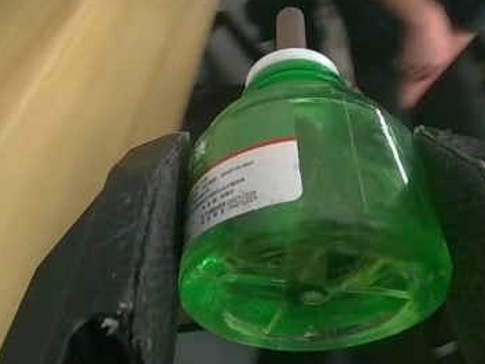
the green translucent bottle - width:
3.7 cm.
the green translucent bottle actual length:
5.7 cm.
